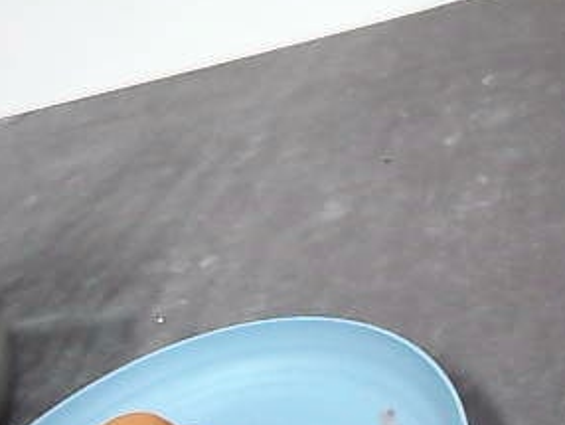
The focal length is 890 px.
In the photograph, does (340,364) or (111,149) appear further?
(111,149)

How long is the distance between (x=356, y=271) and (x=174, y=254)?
0.430ft

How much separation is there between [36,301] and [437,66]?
0.31m

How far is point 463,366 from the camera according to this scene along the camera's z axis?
33.7cm

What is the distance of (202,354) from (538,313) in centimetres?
14.0

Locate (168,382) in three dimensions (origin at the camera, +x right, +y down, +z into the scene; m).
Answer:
(-0.047, 0.070, 0.371)

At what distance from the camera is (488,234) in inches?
16.32

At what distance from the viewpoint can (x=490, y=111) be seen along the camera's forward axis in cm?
53.5

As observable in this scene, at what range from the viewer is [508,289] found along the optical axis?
1.216 ft

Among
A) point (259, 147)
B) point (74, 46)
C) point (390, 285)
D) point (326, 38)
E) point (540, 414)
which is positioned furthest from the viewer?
point (74, 46)

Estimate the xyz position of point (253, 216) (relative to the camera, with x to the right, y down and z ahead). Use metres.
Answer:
(-0.017, 0.002, 0.527)

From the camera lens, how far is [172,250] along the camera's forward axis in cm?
52.5

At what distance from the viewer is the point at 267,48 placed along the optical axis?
2.707 ft

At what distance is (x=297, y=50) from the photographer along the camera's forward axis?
0.79m

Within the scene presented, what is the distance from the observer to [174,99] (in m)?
0.78

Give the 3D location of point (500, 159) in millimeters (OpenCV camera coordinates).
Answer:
(118, -29, 478)

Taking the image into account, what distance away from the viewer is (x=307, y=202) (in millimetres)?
518

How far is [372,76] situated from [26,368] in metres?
0.33

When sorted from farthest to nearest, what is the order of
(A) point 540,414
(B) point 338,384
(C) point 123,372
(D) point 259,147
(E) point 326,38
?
(E) point 326,38, (D) point 259,147, (C) point 123,372, (B) point 338,384, (A) point 540,414

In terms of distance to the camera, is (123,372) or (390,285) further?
(390,285)

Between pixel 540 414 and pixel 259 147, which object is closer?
pixel 540 414

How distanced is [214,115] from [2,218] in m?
0.17

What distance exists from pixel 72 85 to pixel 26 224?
0.29 meters
